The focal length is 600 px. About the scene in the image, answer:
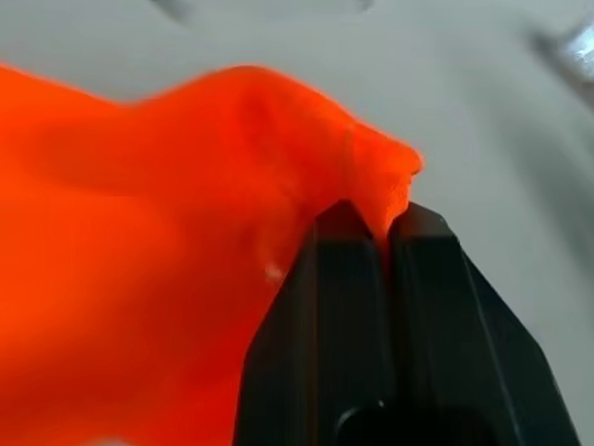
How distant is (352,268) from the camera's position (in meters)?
0.071

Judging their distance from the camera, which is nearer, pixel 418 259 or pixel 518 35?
pixel 418 259

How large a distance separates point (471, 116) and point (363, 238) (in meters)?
0.245

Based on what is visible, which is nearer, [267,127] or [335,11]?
[267,127]

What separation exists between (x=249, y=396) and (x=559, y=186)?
28.1 centimetres

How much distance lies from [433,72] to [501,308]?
25.6 cm

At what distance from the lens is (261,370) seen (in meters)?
0.065

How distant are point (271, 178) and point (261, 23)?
6.49 inches

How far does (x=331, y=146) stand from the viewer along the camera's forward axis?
0.094 metres

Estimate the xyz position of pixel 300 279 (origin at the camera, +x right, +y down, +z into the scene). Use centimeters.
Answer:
(0.0, 0.6, 7.1)

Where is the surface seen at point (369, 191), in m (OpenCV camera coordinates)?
(0.010, -0.005, 0.083)

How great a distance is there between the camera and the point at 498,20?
374 millimetres

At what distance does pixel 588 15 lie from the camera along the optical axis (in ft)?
1.479

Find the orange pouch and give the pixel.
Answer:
(57, 264)

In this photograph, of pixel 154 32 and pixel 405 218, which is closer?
pixel 405 218

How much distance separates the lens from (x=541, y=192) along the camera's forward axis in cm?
29.4

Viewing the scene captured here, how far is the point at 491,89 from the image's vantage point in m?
0.324

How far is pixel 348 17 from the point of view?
29.4 cm
